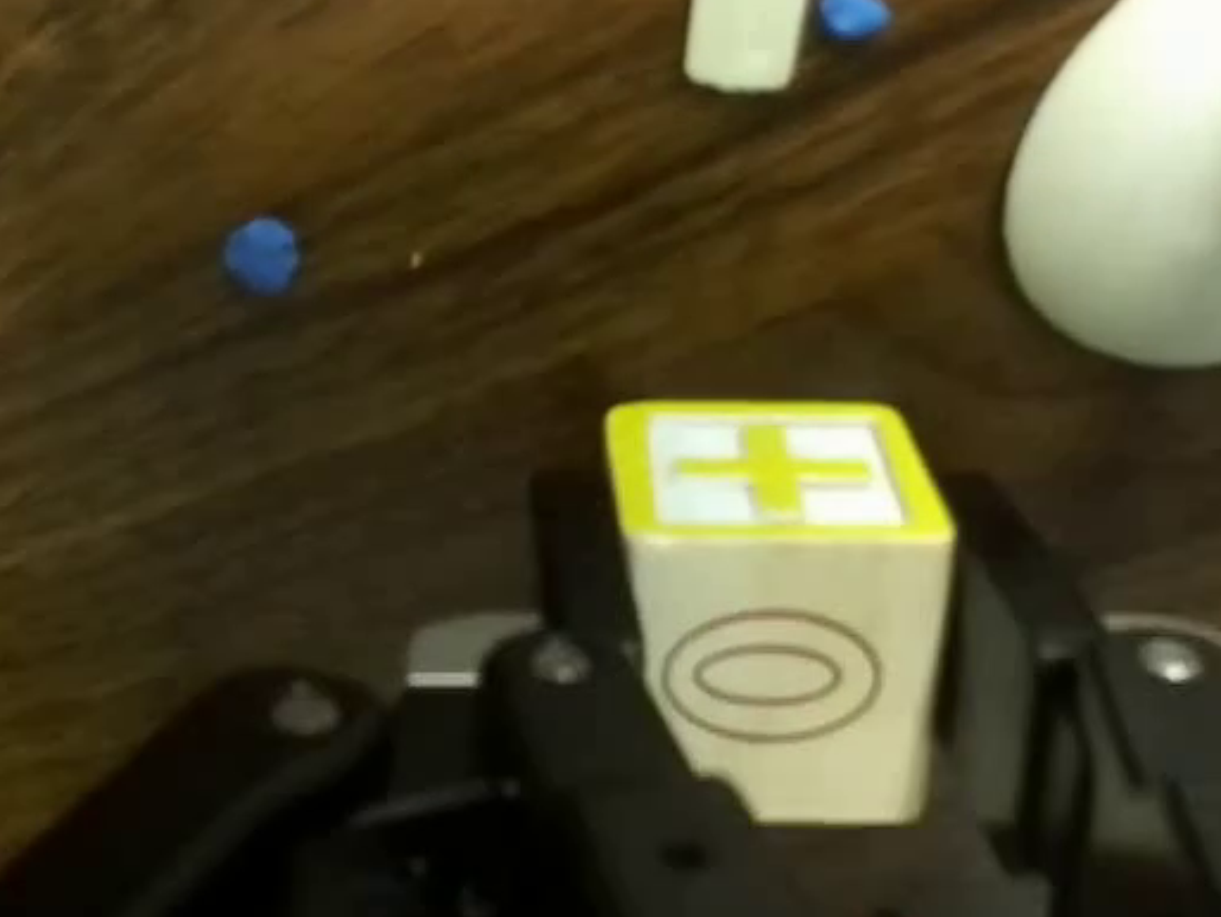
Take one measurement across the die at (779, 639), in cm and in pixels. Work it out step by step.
True size ≈ 3.9 cm
Edges: (779, 405), (779, 820)
Size in pixels = 820 - 405 = 415 px
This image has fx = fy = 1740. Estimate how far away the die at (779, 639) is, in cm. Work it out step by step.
Distance from the camera = focal length × true size / size in pixels = 1740 × 3.9 / 415 = 16.4 cm
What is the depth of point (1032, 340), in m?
0.171
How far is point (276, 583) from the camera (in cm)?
19.0
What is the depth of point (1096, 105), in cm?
16.0
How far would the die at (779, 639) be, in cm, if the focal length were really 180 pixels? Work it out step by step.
Distance from the camera = focal length × true size / size in pixels = 180 × 3.9 / 415 = 1.7 cm
